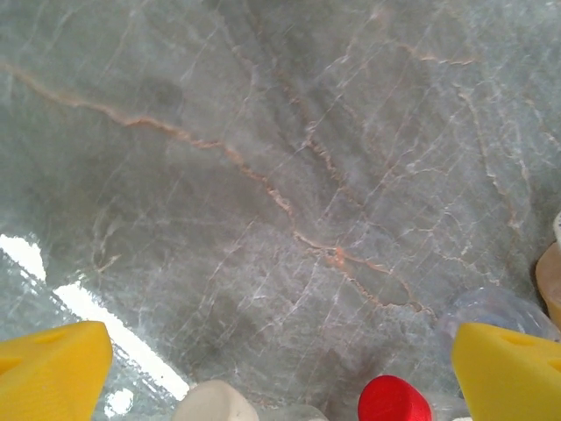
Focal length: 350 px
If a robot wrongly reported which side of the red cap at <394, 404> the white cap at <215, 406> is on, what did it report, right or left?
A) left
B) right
B
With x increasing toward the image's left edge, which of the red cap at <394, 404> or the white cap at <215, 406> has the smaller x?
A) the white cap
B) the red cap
B
